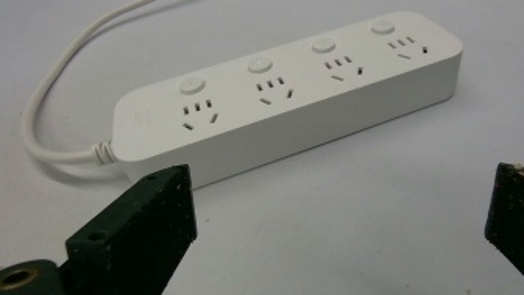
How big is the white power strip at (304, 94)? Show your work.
Actual size ≈ 19.6 cm
Opposite edges: (115, 154), (461, 46)
Size in the image = sqrt((461 - 115)^2 + (154 - 46)^2) = 362 px
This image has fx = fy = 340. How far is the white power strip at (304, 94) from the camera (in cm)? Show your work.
Depth = focal length * actual size / size in the image = 340 * 19.6 / 362 = 18.4 cm
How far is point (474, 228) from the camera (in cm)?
15.0
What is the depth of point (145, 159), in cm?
16.1
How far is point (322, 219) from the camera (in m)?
0.163
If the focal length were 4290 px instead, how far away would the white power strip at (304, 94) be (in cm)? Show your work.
Depth = focal length * actual size / size in the image = 4290 * 19.6 / 362 = 232.3 cm
